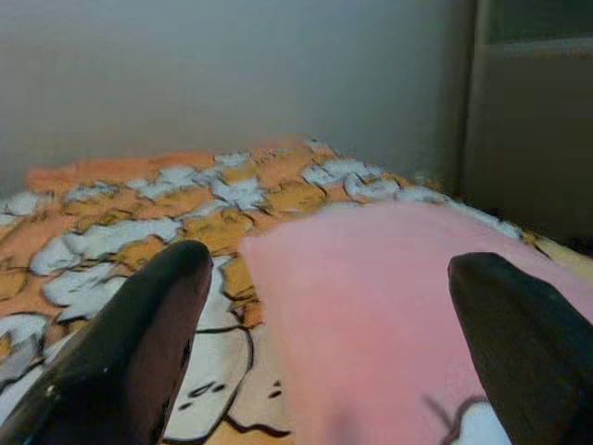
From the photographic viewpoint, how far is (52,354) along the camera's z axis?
1.272 ft

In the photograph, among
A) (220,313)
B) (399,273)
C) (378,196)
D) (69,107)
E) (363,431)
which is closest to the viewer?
(363,431)

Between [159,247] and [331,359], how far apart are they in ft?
1.53

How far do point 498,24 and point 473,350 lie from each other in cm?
132.5

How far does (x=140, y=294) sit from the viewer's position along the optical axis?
0.232 ft

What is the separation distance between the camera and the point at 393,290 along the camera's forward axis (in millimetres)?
235

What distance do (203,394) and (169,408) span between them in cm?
27.5

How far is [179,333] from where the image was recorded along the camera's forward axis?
0.08 meters

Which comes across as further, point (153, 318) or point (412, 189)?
point (412, 189)

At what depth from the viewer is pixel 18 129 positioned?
37.05 inches

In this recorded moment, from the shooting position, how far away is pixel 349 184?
29.44 inches

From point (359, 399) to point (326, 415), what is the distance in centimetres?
1.8

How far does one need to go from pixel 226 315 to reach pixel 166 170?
25.47 inches

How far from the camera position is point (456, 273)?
0.321 feet

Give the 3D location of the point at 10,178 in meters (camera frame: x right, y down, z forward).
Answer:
(-0.776, -0.127, 0.986)

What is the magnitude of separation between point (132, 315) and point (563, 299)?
0.08m

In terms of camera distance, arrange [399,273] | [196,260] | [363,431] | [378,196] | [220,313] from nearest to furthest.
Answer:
[196,260]
[363,431]
[399,273]
[220,313]
[378,196]

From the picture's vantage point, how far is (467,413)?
158 mm

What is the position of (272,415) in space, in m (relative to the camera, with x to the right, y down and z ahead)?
(-0.020, 0.151, 0.292)

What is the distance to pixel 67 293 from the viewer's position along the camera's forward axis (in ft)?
1.63

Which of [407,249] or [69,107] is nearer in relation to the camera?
[407,249]

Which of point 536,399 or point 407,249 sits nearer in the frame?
point 536,399

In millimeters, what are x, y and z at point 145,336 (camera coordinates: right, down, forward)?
(-26, 19, 64)
